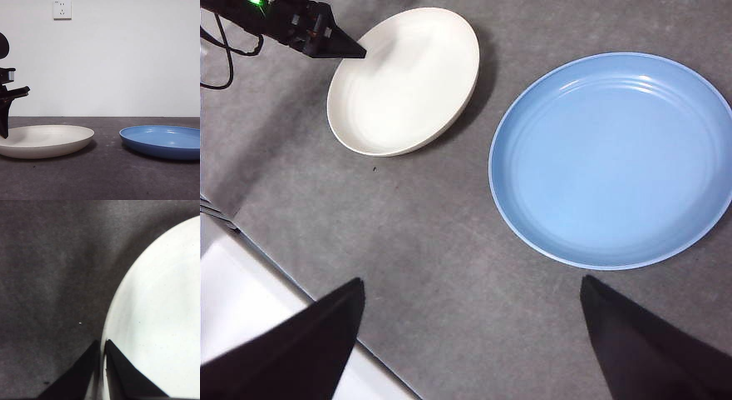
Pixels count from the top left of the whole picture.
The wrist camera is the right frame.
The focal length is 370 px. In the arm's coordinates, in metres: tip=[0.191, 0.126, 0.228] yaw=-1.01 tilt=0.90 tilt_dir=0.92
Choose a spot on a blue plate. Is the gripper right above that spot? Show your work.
Blue plate: pixel (613, 159)
Spot straight below the gripper: (576, 345)
Offset right in the image ≈ 0.050 m
Offset up in the image ≈ 0.151 m
Image right, in the arm's axes = (cos(yaw), sin(yaw)) = (cos(-1.01), sin(-1.01)) = (0.532, -0.847)
Image up, in the arm's axes = (-sin(yaw), cos(yaw)) = (0.847, 0.532)
Move = offset right * image right + offset up * image up = 0.050 * (0.532, -0.847) + 0.151 * (0.847, 0.532) = (0.154, 0.038) m
Target = tip + move = (0.191, 0.126) + (0.154, 0.038) = (0.345, 0.164) m
Length of the move = sqrt(0.154^2 + 0.038^2) = 0.159 m
Lined up (within 0.02 m)? 0.159 >= 0.02, so no
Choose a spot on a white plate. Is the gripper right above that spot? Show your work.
White plate: pixel (404, 79)
Spot straight below the gripper: (576, 345)
Offset right in the image ≈ -0.170 m
Offset up in the image ≈ 0.305 m
Image right, in the arm's axes = (cos(yaw), sin(yaw)) = (cos(-1.01), sin(-1.01)) = (0.532, -0.847)
Image up, in the arm's axes = (-sin(yaw), cos(yaw)) = (0.847, 0.532)
Move = offset right * image right + offset up * image up = -0.170 * (0.532, -0.847) + 0.305 * (0.847, 0.532) = (0.168, 0.306) m
Target = tip + move = (0.191, 0.126) + (0.168, 0.306) = (0.359, 0.432) m
Length of the move = sqrt(0.168^2 + 0.306^2) = 0.349 m
Lined up (within 0.02 m)? 0.349 >= 0.02, so no
